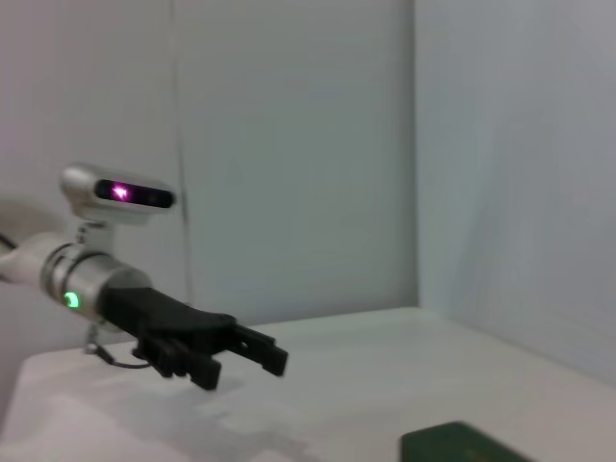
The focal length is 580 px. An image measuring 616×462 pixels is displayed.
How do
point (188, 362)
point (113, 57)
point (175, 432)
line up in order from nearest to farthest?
point (188, 362) → point (175, 432) → point (113, 57)

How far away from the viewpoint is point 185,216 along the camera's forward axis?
0.790 metres

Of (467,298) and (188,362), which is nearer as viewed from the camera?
(188,362)

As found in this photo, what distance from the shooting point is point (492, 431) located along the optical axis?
0.522 meters

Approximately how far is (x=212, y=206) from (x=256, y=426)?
0.359m

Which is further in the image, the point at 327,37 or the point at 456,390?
the point at 327,37

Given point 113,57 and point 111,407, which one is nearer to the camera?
point 111,407

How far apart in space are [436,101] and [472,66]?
89mm

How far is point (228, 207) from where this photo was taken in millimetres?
813

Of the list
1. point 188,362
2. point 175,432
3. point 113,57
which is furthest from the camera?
point 113,57

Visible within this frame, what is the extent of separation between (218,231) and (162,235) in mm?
77

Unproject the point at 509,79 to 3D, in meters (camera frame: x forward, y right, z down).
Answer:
(0.704, 0.234, -0.184)

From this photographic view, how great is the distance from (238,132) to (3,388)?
44.0cm

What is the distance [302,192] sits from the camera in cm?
85.7

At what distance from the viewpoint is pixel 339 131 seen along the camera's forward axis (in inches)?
34.12

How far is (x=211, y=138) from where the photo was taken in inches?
31.02

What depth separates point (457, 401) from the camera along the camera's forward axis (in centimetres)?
58.3

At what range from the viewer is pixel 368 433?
0.515 m

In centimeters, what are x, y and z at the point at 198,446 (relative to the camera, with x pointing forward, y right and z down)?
(49.1, -9.7, 17.9)

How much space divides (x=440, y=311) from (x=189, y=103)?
0.476 meters

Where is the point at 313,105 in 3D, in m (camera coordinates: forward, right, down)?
(0.841, -0.002, -0.183)

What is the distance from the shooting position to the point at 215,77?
77.6cm

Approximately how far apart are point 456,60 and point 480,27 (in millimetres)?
59
